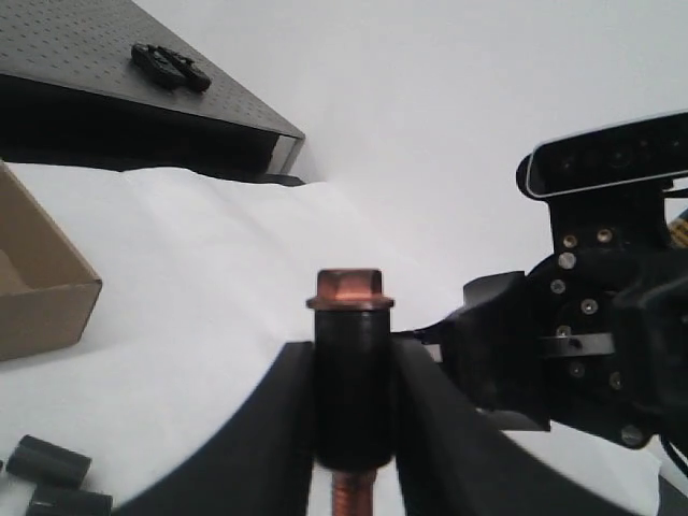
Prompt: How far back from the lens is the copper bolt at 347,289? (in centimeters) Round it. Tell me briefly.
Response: In this image, the depth of the copper bolt at 347,289 is roughly 11 centimeters.

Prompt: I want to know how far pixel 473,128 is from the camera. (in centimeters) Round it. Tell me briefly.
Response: The camera sees pixel 473,128 at a depth of 72 centimeters.

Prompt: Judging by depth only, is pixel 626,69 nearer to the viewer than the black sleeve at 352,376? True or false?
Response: False.

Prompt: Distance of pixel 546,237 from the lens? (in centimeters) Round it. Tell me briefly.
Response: Seen from the camera, pixel 546,237 lies at a depth of 67 centimeters.

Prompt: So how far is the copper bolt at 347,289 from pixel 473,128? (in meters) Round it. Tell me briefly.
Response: As the crow flies, the copper bolt at 347,289 to pixel 473,128 is 0.65 meters.

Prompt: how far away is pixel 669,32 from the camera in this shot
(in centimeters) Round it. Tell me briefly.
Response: In camera coordinates, pixel 669,32 has a depth of 59 centimeters.

